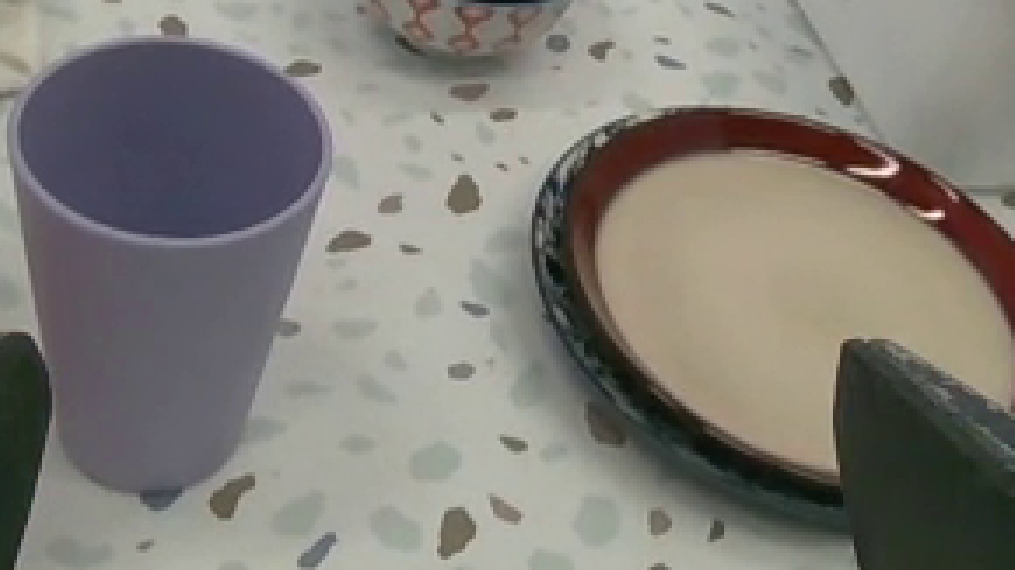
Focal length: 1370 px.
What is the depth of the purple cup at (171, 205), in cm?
43.2
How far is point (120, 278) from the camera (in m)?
0.35
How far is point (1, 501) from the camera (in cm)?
13.3
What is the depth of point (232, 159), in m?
0.42
